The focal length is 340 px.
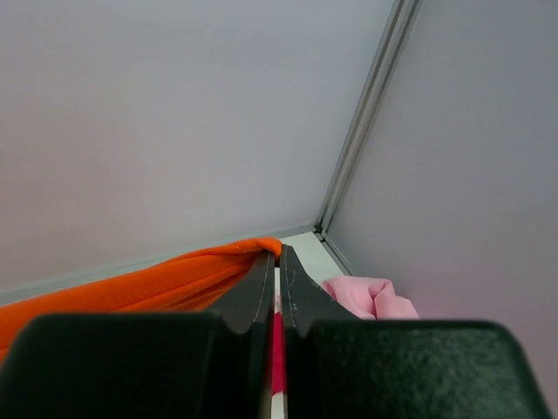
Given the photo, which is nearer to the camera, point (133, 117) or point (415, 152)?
point (133, 117)

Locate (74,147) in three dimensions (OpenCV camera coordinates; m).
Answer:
(-0.269, -0.087, 0.441)

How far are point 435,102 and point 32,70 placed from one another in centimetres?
53.6

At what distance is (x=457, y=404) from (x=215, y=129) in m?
0.530

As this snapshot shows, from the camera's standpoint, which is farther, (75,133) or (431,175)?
(431,175)

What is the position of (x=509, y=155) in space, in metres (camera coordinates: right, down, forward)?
(0.304, -0.077, 0.447)

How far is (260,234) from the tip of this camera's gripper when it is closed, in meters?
0.600

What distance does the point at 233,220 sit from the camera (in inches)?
26.61

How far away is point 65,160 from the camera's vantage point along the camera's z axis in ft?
1.463

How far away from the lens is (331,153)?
2.260 ft

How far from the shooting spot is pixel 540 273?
17.17 inches

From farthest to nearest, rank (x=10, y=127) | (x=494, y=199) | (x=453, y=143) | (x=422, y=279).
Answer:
(x=422, y=279) → (x=453, y=143) → (x=494, y=199) → (x=10, y=127)

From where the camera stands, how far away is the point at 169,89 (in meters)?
0.452

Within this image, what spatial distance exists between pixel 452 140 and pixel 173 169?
1.416 ft

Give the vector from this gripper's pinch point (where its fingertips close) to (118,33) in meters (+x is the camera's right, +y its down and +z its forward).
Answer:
(-0.183, -0.223, 0.234)

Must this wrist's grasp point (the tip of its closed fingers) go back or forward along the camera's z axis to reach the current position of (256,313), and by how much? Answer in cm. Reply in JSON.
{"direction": "back", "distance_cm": 7.2}

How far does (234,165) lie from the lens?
1.928ft

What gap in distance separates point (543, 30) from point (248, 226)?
0.545 m

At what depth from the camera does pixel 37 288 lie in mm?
543

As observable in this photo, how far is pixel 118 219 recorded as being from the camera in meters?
0.544

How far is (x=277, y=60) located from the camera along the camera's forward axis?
499 millimetres

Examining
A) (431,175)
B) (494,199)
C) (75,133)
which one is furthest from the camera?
(431,175)

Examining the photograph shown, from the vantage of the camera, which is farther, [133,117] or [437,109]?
[437,109]

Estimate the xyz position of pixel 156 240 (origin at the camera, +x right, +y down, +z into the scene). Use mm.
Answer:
(-223, 48, 613)

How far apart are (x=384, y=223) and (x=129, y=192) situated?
0.461m

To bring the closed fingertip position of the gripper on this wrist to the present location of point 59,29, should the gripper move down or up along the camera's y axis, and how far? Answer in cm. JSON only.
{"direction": "up", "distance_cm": 21.3}

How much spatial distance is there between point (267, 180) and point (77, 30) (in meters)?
0.370
